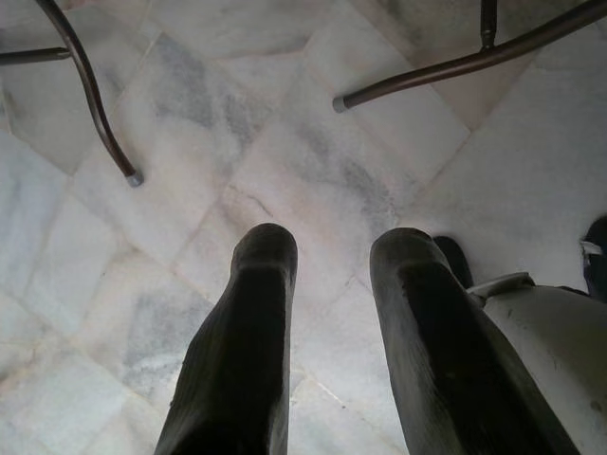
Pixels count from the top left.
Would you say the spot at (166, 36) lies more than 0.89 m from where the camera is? No.
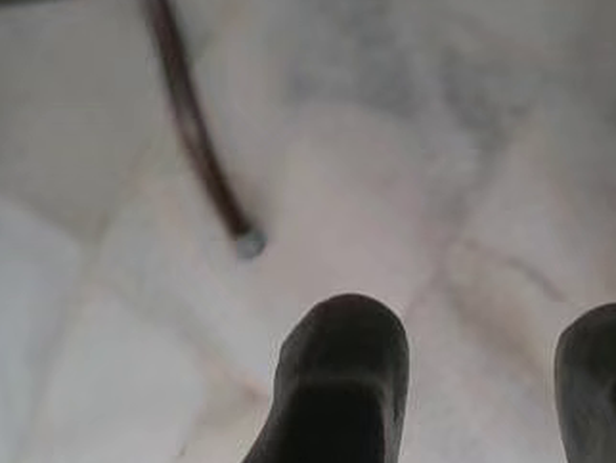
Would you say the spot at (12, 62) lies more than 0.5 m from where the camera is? Yes.
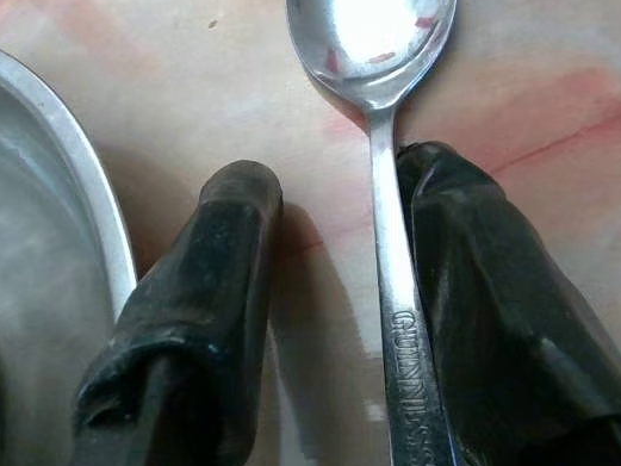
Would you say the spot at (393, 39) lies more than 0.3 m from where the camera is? No.
